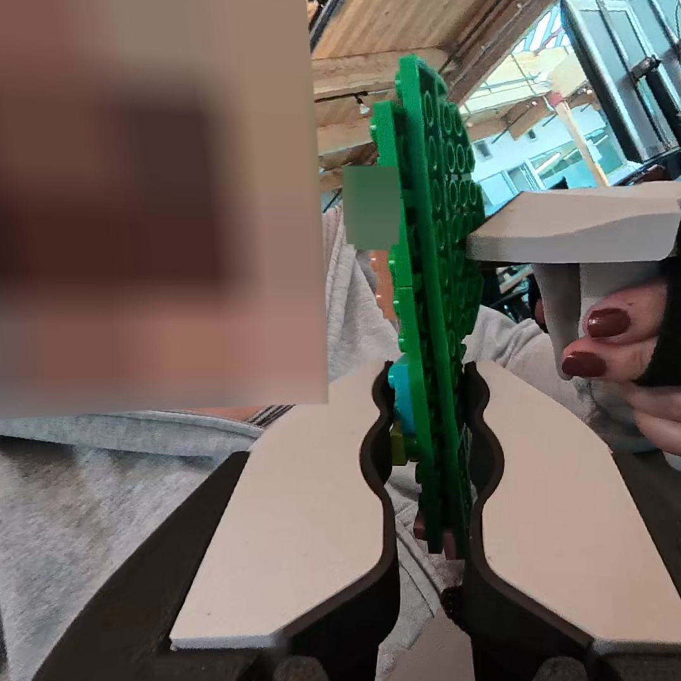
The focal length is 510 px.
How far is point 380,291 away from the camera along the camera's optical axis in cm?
13.8

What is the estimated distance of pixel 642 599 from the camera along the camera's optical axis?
0.190 ft

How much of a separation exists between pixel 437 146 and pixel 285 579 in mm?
86

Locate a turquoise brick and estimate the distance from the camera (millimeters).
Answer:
(400,396), 113 millimeters

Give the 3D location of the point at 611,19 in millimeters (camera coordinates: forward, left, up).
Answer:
(927, -508, 584)

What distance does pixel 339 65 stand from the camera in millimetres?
5227

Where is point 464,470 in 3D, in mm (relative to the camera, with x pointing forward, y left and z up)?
(115, -30, -32)

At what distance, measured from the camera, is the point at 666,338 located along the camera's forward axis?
134 mm

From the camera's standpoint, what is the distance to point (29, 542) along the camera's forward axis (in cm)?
22.7

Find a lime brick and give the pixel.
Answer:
(398, 446)

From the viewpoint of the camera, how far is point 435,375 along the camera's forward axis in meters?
0.110

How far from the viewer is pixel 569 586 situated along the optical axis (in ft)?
0.202

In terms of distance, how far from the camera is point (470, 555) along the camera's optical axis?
0.070m
